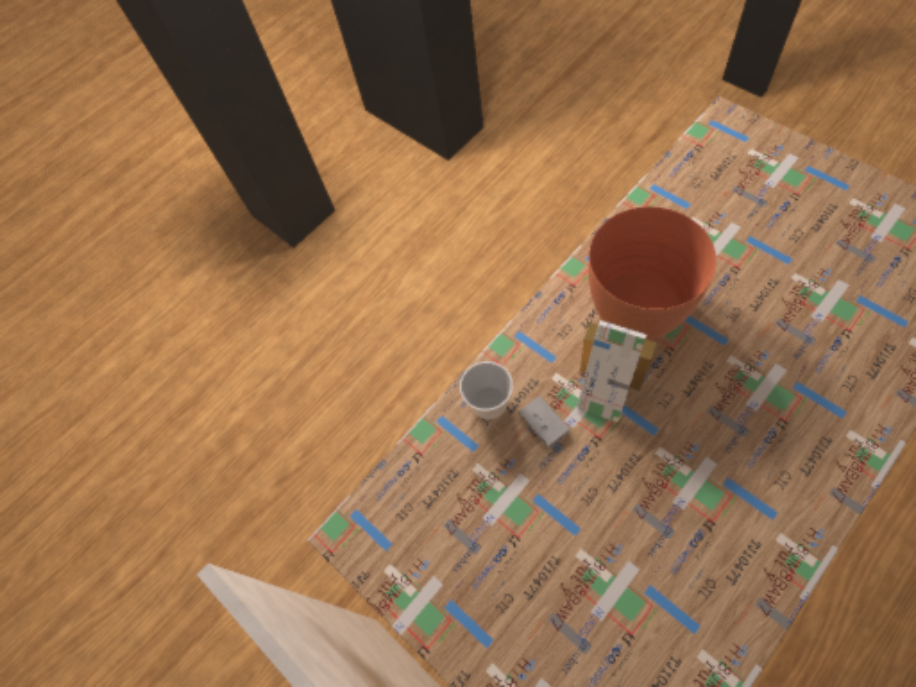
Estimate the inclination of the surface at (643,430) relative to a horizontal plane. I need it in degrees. 0 degrees.
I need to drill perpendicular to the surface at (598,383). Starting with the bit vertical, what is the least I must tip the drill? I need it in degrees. 64 degrees.
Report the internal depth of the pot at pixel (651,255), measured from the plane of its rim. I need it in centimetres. 16 cm.
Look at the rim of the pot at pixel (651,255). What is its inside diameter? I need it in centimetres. 20 cm.
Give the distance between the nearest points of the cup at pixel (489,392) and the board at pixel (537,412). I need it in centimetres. 2 cm.
